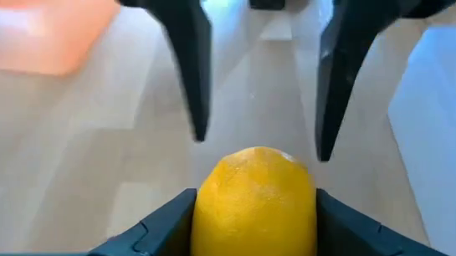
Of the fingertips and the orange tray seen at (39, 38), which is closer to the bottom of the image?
The fingertips are closer to the bottom edge than the orange tray seen at (39, 38).
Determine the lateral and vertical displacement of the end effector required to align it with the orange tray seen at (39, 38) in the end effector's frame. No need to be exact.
It's 0.17 meters left and 0.07 meters up.
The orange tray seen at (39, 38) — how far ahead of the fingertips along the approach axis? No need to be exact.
0.14 meters in the pointing direction.
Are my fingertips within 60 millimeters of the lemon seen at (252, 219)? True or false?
true
